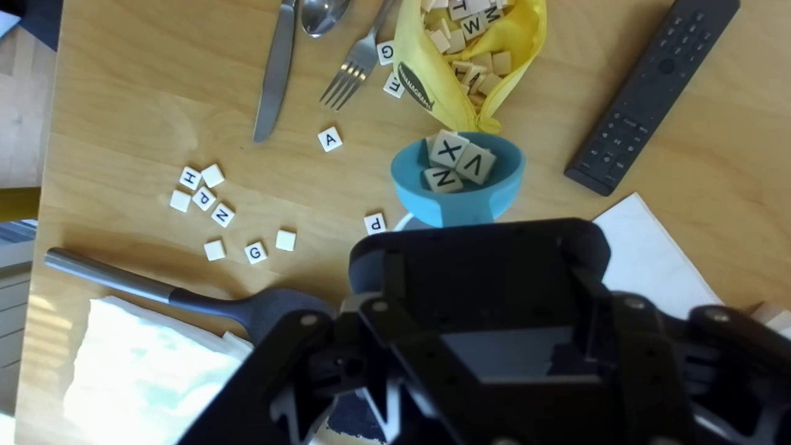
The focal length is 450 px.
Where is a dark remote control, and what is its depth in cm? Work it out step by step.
Pixel: (696, 22)
Endpoints: (630, 73), (673, 102)
Apparent span = √((673 − 630)² + (102 − 73)²) = 52 px
Physical span ≈ 4.4 cm
Distance from the camera = focal length × physical span ÷ apparent span = 450 × 4.4 ÷ 52 = 38.1 cm
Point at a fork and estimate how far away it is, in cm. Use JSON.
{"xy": [361, 60], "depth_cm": 43.1}
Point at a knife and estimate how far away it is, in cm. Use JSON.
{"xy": [279, 63], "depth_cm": 44.1}
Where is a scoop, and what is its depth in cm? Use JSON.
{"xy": [256, 311], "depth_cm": 47.4}
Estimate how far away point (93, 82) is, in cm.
47.3
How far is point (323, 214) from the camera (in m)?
0.460
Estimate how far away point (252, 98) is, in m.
0.453
